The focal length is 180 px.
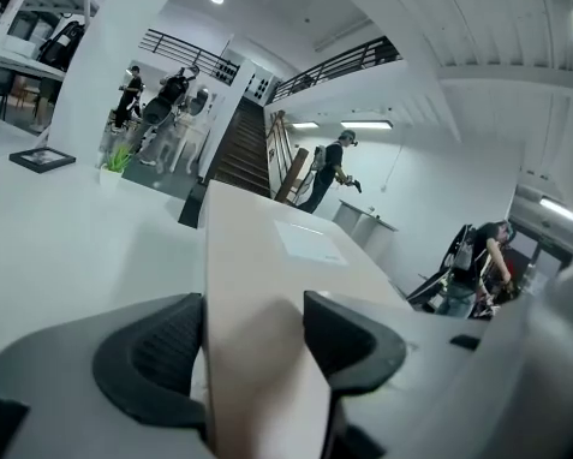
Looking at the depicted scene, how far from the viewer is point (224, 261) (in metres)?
0.11

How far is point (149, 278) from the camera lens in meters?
0.22

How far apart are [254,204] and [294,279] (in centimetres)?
7.6

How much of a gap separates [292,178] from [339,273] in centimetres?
337.6

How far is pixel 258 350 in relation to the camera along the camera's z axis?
82 millimetres

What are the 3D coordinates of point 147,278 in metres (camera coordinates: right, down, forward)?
(-0.197, 0.078, 0.215)

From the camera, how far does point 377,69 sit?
2059 millimetres

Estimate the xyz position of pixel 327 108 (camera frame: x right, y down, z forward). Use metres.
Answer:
(1.053, -2.775, 3.716)

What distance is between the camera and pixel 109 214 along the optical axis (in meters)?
0.25

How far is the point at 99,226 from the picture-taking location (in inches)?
8.37

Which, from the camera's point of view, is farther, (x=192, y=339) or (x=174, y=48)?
(x=174, y=48)

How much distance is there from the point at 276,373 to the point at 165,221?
15.23 inches

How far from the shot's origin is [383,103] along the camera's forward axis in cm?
259.4

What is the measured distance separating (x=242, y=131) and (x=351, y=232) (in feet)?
11.94

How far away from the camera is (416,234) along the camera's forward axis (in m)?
2.58

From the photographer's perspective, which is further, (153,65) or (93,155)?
(153,65)

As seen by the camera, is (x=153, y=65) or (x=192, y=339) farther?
(x=153, y=65)

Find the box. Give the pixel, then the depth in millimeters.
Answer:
[266, 257], 125 millimeters
